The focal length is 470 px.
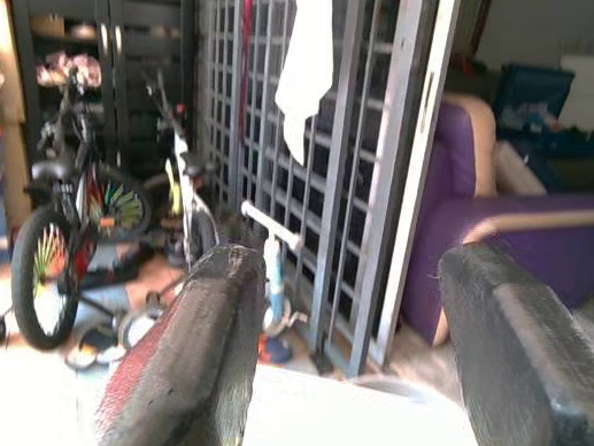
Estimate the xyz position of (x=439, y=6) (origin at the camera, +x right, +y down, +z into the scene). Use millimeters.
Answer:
(320, -488, 1041)

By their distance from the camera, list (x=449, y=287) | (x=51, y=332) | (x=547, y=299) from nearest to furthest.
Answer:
(x=547, y=299), (x=449, y=287), (x=51, y=332)

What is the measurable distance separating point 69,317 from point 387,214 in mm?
984

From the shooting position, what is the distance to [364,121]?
119.0cm

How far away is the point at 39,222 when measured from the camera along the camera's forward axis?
130.9 cm

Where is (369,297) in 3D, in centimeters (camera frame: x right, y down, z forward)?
(19.6, 20.1, 126.5)

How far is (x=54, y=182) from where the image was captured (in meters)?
1.469

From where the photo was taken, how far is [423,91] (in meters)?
1.109

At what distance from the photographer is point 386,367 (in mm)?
1391

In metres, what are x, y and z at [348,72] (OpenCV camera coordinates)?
(0.129, -0.378, 1.173)

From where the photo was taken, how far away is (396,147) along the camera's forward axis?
112.8 cm

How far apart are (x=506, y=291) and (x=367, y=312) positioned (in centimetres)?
123.0

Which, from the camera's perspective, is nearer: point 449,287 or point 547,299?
point 547,299

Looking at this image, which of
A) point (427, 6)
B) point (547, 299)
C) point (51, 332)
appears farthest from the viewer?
point (51, 332)

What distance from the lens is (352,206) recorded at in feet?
4.227

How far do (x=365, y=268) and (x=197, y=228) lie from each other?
0.654 metres

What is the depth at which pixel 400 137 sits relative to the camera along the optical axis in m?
1.120

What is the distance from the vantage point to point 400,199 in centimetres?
122.8

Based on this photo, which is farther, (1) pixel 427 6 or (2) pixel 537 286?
(1) pixel 427 6

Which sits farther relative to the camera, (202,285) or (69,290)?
(69,290)

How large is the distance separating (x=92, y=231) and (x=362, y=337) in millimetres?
1014

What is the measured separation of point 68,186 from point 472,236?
1247mm

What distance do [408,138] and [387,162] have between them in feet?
0.262
